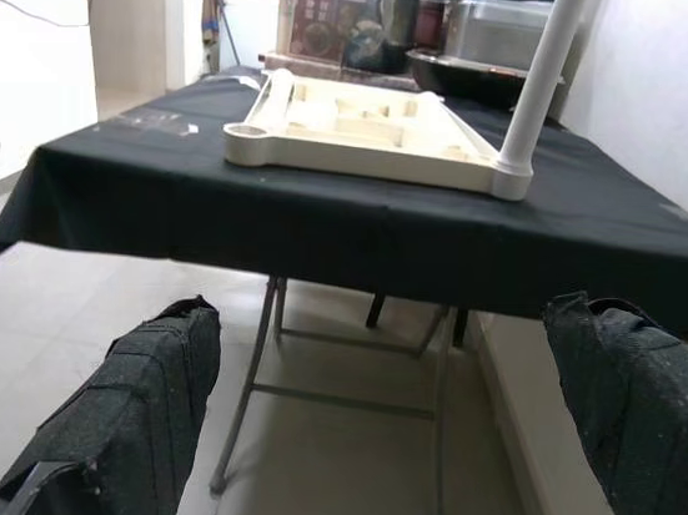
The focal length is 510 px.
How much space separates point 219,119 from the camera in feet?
2.504

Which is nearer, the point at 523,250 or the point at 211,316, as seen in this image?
the point at 211,316

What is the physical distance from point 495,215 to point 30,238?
1.643ft

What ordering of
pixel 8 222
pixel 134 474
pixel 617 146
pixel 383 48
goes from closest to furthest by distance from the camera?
1. pixel 134 474
2. pixel 8 222
3. pixel 617 146
4. pixel 383 48

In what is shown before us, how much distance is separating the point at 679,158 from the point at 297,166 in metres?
0.614

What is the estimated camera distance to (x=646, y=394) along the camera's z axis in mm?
74

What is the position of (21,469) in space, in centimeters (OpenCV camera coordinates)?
(-3.9, 2.6, 6.0)

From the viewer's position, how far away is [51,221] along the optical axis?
0.539m

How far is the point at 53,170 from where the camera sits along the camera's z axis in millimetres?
530

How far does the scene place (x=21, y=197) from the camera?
0.518 meters

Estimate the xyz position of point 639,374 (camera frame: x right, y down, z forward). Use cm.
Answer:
(4.4, 1.8, 7.6)

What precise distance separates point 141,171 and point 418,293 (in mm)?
326

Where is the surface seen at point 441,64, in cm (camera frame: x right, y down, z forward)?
(24.0, -47.6, 124.9)

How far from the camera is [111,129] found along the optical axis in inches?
25.51

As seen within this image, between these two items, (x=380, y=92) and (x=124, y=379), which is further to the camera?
(x=380, y=92)

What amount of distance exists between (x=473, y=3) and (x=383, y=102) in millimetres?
453

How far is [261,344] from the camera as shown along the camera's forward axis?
1066 millimetres

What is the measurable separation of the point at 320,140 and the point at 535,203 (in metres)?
0.277

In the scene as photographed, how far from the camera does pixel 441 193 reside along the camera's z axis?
0.612 meters

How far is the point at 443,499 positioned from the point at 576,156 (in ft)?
2.444

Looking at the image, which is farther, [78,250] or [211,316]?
[78,250]

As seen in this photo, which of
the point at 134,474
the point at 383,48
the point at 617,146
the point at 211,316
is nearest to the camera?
the point at 134,474

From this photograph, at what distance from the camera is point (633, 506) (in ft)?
0.250
